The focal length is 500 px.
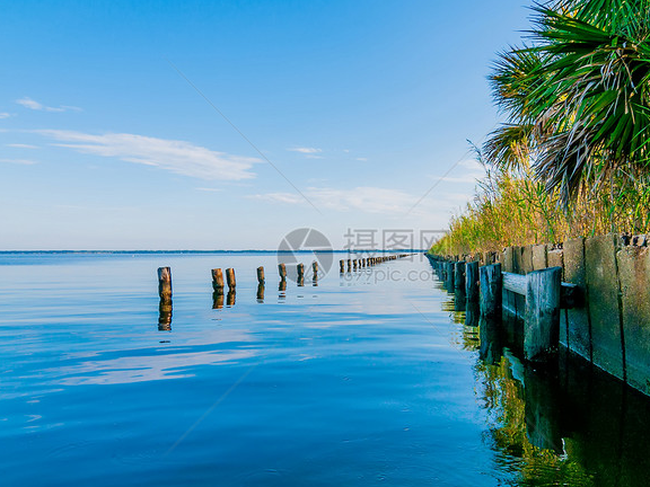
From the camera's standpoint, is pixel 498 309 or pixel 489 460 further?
pixel 498 309

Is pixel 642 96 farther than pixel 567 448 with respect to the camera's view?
Yes

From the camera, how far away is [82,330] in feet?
25.4

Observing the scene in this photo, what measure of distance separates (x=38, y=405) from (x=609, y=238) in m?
4.77

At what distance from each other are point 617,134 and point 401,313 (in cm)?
555

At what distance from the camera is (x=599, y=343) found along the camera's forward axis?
4.57m

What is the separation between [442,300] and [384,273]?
17.1m

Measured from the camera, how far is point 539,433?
2978 mm

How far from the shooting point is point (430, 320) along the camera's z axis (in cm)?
862

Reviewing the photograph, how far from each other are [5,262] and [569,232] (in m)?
67.9

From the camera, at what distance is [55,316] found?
31.6ft

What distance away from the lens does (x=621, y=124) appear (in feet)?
15.8

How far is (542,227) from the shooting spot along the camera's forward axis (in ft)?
27.0

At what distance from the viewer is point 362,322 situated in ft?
27.6

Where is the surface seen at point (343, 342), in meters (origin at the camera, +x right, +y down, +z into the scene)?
(0.26, 1.30, 6.52)

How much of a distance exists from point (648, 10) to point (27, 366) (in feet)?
23.1

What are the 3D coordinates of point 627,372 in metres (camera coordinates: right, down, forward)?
(2.50, 1.07, 3.91)

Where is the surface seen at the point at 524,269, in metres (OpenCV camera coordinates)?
(3.28, 0.44, 7.96)

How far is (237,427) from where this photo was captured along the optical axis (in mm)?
3259

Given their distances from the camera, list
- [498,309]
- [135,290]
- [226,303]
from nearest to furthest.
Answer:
[498,309] → [226,303] → [135,290]

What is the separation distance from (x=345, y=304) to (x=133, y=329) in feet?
16.3

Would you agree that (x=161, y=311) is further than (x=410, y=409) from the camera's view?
Yes

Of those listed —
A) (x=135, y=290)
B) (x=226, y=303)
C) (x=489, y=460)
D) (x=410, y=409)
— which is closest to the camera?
(x=489, y=460)
